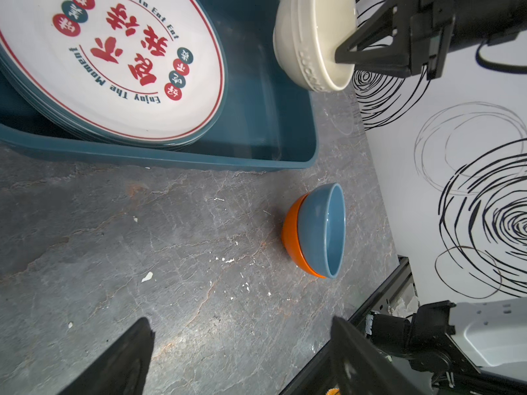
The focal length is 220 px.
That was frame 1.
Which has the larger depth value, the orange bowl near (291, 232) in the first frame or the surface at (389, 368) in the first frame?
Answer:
orange bowl near (291, 232) in the first frame
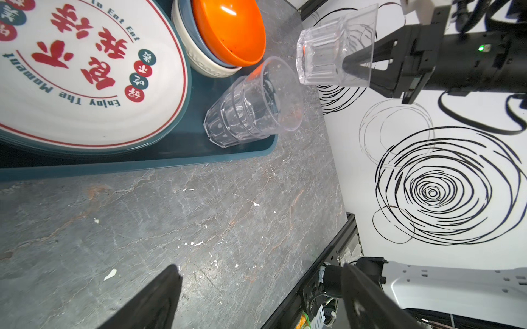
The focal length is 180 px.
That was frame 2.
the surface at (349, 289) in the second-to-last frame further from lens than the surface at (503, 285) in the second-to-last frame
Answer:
no
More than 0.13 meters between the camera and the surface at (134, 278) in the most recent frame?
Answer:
yes
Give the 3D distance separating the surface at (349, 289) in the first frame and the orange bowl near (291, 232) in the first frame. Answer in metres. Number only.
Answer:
0.234
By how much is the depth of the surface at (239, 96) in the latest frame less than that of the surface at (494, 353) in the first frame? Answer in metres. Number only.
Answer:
0.089
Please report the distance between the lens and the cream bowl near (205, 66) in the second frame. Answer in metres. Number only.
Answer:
0.255
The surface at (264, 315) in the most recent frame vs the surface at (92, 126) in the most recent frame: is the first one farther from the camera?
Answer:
yes
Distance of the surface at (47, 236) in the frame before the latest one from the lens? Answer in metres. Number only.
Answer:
0.161
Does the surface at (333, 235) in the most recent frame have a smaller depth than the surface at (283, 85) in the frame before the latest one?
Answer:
no
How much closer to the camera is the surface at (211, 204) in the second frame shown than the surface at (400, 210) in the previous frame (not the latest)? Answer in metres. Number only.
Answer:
0.388
